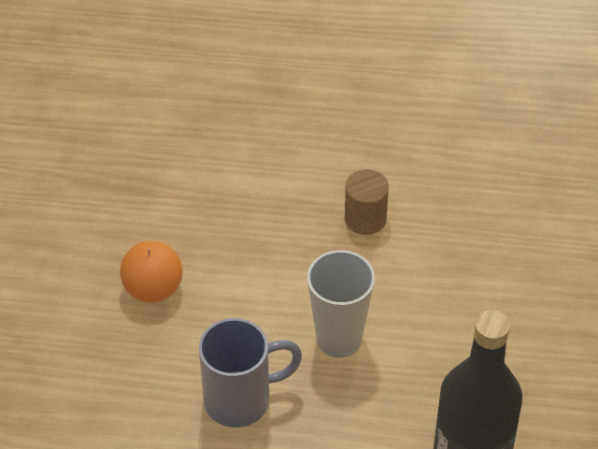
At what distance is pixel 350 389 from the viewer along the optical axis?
5.699 ft

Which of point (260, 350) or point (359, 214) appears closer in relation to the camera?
point (260, 350)

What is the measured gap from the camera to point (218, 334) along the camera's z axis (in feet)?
5.521

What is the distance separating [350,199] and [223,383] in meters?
0.294

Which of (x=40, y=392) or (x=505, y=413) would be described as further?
(x=40, y=392)

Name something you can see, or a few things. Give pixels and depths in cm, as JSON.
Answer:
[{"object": "cylinder", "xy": [366, 201], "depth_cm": 181.9}, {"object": "cup", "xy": [340, 285], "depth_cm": 174.6}]

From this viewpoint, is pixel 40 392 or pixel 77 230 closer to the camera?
pixel 40 392

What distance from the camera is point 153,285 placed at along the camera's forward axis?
1764 millimetres

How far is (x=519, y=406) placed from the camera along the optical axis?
1.501 meters

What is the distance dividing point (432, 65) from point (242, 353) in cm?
50.8

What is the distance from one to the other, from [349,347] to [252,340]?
4.62 inches

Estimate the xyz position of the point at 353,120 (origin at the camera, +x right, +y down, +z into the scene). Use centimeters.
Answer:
(6.6, -12.6, 197.4)

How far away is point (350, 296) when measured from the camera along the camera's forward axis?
175.3 cm

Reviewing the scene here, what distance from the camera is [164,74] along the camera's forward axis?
202.1 cm

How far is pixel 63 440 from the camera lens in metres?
1.700

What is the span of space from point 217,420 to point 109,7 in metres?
0.637

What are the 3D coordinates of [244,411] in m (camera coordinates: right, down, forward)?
(-0.056, 0.192, 1.685)

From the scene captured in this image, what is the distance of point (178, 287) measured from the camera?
182.0cm
